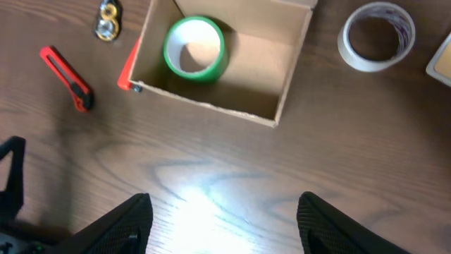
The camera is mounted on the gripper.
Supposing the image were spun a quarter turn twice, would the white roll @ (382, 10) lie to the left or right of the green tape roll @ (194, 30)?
Left.
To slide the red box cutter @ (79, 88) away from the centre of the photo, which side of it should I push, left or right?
Right.
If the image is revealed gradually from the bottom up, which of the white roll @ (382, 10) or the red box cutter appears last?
The white roll.
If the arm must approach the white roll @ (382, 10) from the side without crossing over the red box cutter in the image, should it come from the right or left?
Right.
